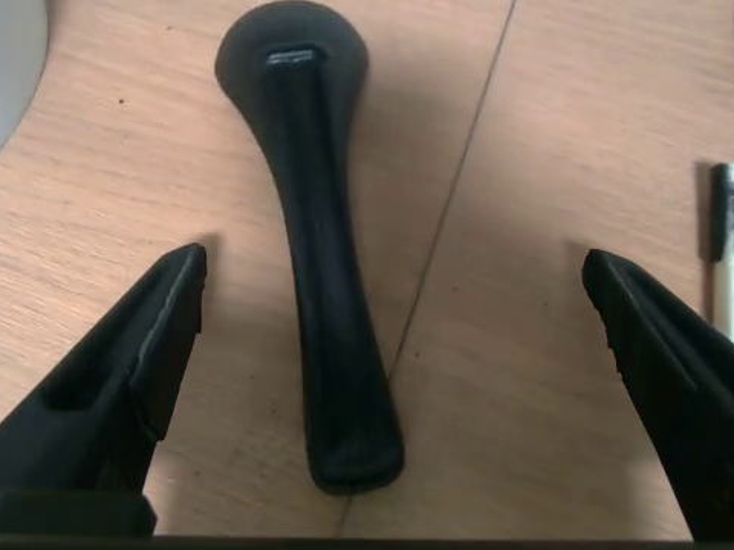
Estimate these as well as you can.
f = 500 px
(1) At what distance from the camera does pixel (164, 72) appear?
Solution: Roughly 0.160 metres from the viewpoint.
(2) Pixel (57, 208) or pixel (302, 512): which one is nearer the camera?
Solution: Pretty sure it's pixel (302, 512).
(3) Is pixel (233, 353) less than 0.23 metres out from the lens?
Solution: Yep.
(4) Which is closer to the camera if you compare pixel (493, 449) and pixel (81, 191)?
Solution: Going with pixel (493, 449).
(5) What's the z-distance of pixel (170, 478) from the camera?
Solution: 0.128 metres from the camera.
